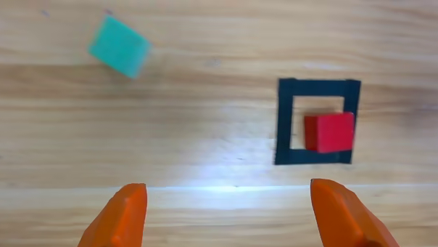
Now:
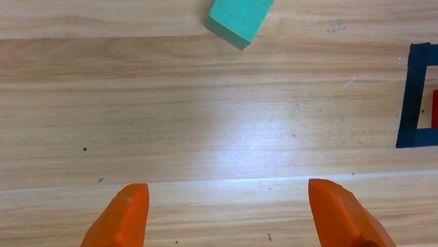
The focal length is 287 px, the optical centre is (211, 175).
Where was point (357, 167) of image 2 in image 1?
[240, 180]
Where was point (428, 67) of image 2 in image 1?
[294, 97]
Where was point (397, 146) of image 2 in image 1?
[275, 163]
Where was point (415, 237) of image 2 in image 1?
[297, 243]
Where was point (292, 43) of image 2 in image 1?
[175, 74]
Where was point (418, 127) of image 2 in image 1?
[292, 147]
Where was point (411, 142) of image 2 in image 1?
[287, 160]
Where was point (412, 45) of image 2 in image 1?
[279, 79]
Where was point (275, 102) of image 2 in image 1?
[163, 123]
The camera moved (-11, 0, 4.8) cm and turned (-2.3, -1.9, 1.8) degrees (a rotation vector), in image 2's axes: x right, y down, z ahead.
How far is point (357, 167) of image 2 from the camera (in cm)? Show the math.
In image 1: (240, 180)
Lens distortion: small
Corrected for the turn = (240, 180) rotated by (2.3, 1.9, -1.8) degrees = (250, 167)
Shift in x = 250 - 357 = -107 px
Pixels from centre = 250 - 211 = 39 px
Depth = (focal length * move right - pixels from centre * move ahead) / shift = (287 * (-11) - 39 * 4.8) / (-107) = (-3157 - 187.2) / (-107) = -3344.2 / (-107) = 31.3 cm
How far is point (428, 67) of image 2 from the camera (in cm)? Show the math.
In image 1: (294, 97)
Lens distortion: small
Corrected for the turn = (294, 97) rotated by (2.3, 1.9, -1.8) degrees = (303, 81)
Shift in x = 303 - 428 = -125 px
Pixels from centre = 303 - 211 = 92 px
Depth = (focal length * move right - pixels from centre * move ahead) / shift = (287 * (-11) - 92 * 4.8) / (-125) = (-3157 - 441.6) / (-125) = -3598.6 / (-125) = 28.8 cm
